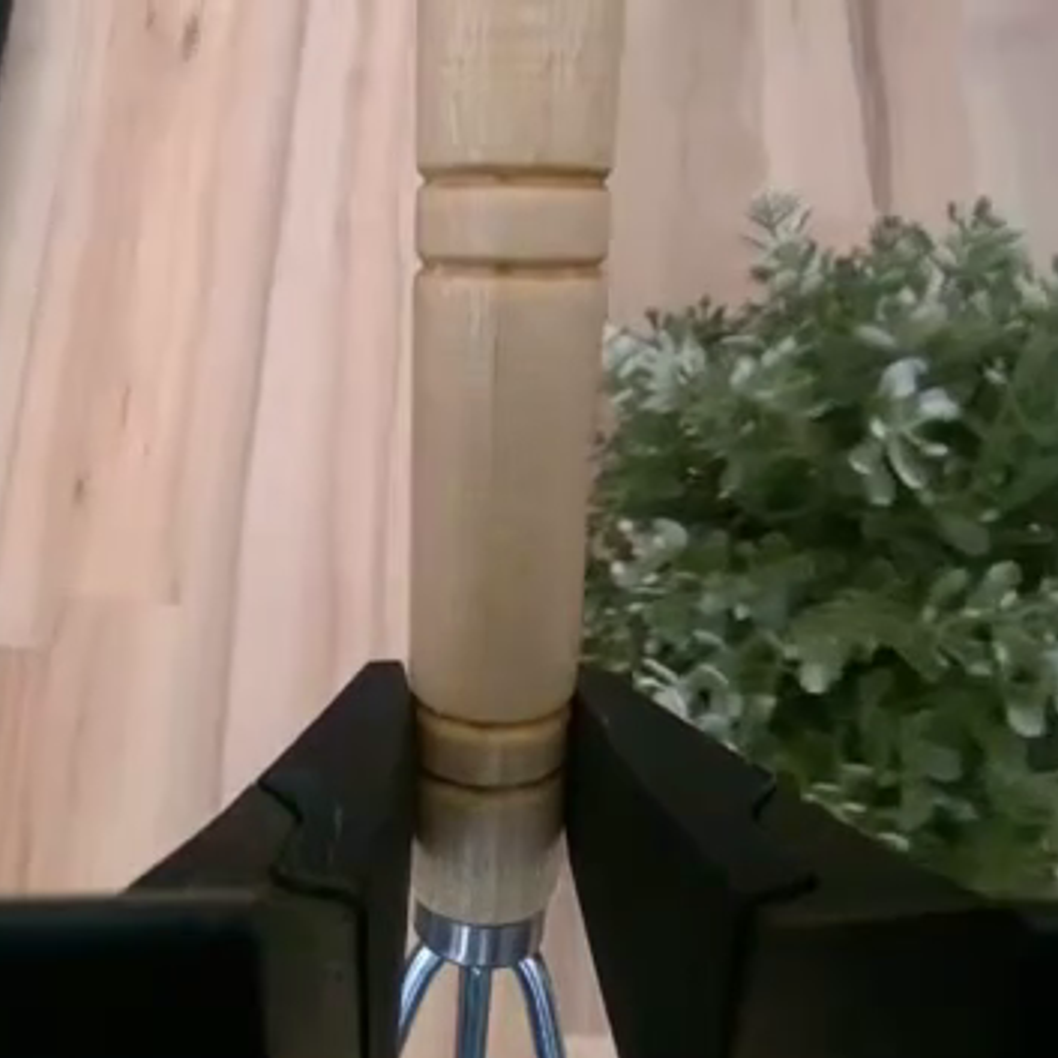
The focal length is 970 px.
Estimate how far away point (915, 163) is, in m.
0.419
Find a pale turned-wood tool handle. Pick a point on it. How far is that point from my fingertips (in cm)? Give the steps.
Where the fingertips would meet: pixel (490, 717), depth ≈ 11.0 cm
Pale turned-wood tool handle: pixel (517, 55), depth ≈ 7.5 cm
Ahead = object depth - fingertip depth = 7.5 - 11.0 = -3.5 cm
Right of the fingertips ≈ -0.1 cm
Down from the fingertips ≈ -5.7 cm
Straight-line distance = √(ahead² + right² + down²) = √((-3.5)² + (-0.1)² + (-5.7)²) = 6.7 cm
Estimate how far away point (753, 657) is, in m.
0.180
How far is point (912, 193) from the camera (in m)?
0.415
